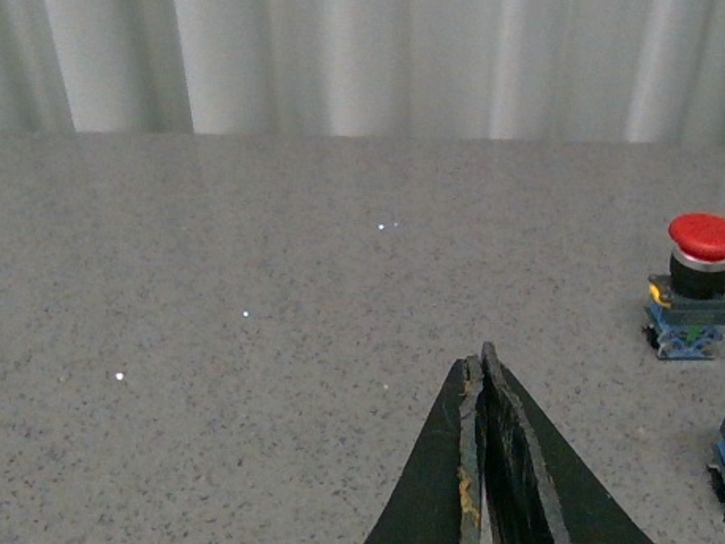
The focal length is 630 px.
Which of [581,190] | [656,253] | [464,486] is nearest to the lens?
[464,486]

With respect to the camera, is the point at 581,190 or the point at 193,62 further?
the point at 193,62

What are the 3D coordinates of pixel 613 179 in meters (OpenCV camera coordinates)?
(0.225, -0.083, 0.548)

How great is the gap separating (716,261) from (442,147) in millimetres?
352

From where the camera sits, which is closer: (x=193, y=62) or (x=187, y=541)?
(x=187, y=541)

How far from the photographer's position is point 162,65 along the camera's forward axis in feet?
2.170

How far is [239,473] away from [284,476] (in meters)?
0.020

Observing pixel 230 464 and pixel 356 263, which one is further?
pixel 356 263

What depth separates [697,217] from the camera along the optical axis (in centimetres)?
32.1

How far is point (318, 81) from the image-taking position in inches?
24.93

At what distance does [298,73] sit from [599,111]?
0.310 meters

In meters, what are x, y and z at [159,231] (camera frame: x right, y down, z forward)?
(-0.152, -0.031, 0.487)

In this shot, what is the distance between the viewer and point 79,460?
0.303 m

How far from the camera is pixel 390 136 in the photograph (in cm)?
65.4

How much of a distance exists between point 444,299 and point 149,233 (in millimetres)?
234

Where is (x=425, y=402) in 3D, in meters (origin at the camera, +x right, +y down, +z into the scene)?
(0.032, 0.066, 0.324)

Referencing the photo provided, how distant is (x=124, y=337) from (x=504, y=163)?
369mm

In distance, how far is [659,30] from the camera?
1.822 feet

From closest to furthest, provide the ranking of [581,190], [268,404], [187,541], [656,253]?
[187,541] → [268,404] → [656,253] → [581,190]

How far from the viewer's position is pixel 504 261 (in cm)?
43.5

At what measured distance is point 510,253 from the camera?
443mm

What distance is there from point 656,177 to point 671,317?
0.268 metres

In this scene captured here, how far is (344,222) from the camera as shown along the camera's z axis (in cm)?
49.2
